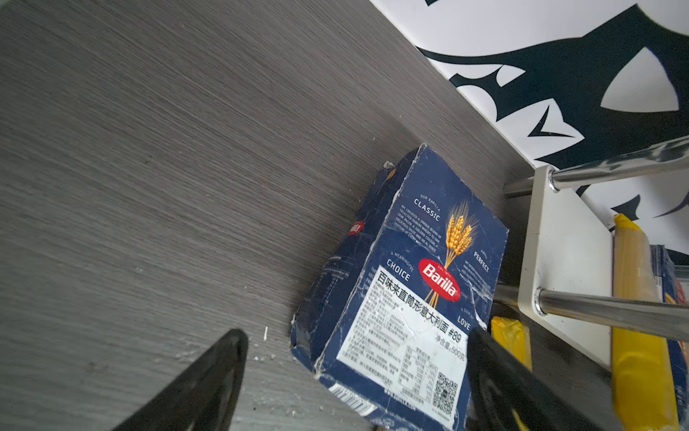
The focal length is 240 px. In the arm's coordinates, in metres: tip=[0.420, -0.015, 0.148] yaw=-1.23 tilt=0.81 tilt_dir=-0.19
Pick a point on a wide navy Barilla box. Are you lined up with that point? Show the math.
Wide navy Barilla box: at (393, 307)
Going straight down, the gripper lands at: (277, 300)
Gap right in the image ≈ 0.071 m
Gap up in the image ≈ -0.002 m
Image right, in the arm's axes = (cos(yaw), sin(yaw)) = (cos(-1.23), sin(-1.23)) = (0.334, -0.942)
Image up, in the arm's axes = (-sin(yaw), cos(yaw)) = (0.942, 0.334)
Move = gap right × image right + gap up × image up = 0.071 × (0.334, -0.942) + (-0.002) × (0.942, 0.334) = (0.022, -0.068) m
Goal = tip + move = (0.420, -0.015) + (0.022, -0.068) = (0.442, -0.083) m
Length of the move = √(0.022² + (-0.068)²) = 0.071 m
Lined up (within 0.02 m)? 0.071 ≥ 0.02, so no
